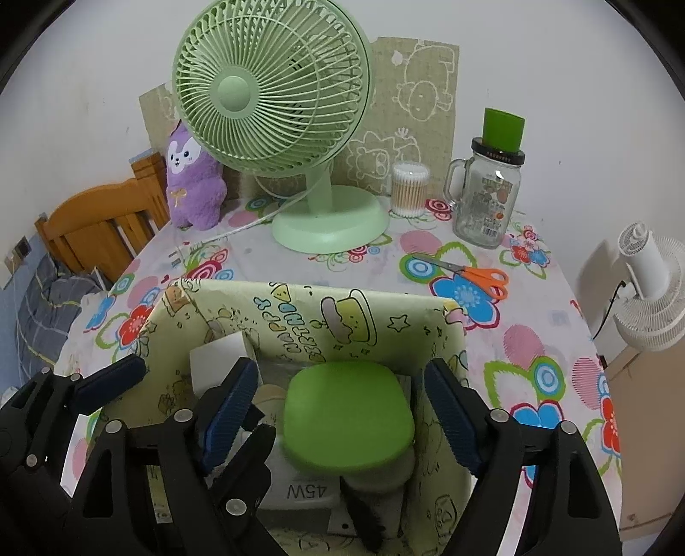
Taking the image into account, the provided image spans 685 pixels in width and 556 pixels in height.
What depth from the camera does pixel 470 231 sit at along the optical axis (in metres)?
0.32

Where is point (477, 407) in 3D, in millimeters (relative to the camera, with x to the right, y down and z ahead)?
(47, 39, 75)

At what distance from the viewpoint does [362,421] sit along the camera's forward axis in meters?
0.13

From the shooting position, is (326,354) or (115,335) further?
(115,335)

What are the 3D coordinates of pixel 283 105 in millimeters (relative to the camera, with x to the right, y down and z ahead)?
(-46, -153, 171)

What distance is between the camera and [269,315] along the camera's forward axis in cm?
16.8

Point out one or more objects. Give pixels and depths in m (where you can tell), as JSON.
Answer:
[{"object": "green rounded case", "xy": [349, 415], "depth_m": 0.137}, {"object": "purple plush toy", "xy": [193, 184], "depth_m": 0.358}, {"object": "flowered desk", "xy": [535, 355], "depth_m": 0.208}, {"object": "cotton-swab tub", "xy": [409, 188], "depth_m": 0.351}, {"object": "glass jar", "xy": [488, 201]}, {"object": "green fan", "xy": [274, 94], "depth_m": 0.162}]

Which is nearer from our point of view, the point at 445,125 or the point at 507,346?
the point at 507,346

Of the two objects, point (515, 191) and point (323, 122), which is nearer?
point (323, 122)

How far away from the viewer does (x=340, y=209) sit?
0.36 m

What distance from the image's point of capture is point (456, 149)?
0.36 meters

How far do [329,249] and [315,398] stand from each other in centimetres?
21.6

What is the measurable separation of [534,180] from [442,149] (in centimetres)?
19.8

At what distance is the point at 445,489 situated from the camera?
8.4 centimetres

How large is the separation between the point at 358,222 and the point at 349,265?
7.0 cm

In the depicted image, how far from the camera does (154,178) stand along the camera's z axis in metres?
0.41

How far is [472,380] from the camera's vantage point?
0.20m

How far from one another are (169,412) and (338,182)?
0.43m
